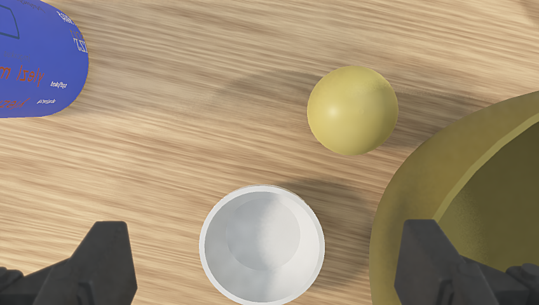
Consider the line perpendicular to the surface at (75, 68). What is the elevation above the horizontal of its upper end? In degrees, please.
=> 0
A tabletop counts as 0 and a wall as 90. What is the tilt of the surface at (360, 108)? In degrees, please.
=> 6
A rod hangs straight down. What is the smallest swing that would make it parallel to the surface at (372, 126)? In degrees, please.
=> 67
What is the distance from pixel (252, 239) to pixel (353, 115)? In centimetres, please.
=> 10.2
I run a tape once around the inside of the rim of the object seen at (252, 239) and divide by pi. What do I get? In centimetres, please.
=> 6.4
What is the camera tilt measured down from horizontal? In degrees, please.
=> 83
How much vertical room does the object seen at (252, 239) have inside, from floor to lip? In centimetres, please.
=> 2.2
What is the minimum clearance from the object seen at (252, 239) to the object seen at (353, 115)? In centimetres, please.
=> 3.1
